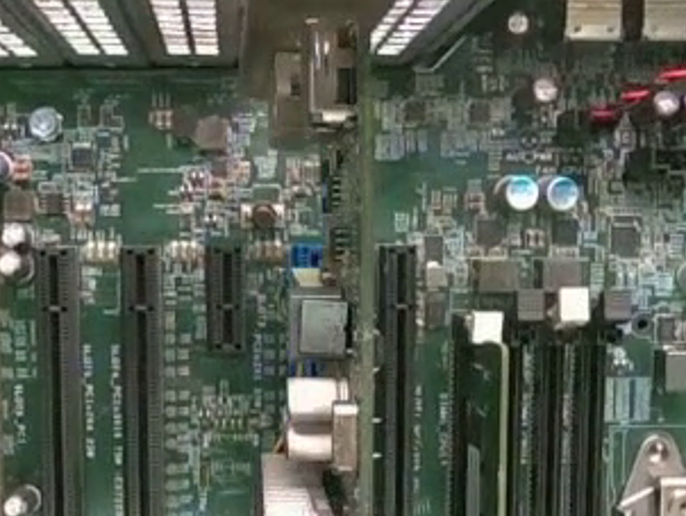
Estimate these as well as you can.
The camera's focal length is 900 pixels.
Query: Depth to the green motherboard at column 207, row 196, please. Use millimeters.
Result: 214 mm.
Query: Say the depth of the gpu at column 321, row 423. Use millimeters.
Result: 131 mm.
Query: I'd like to know the distance between the gpu at column 321, row 423 and the surface at column 668, row 176. Use millimeters.
Result: 134 mm.
Query: How far is the surface at column 441, row 135 from the green motherboard at column 207, row 196? Use millimeters.
Result: 59 mm.
Query: What is the distance between the surface at column 516, row 410 and the surface at column 123, row 114, measured point to point? Use millimeters.
Result: 119 mm.
Query: Depth to the surface at column 668, row 176, please. Use millimeters.
Result: 228 mm.
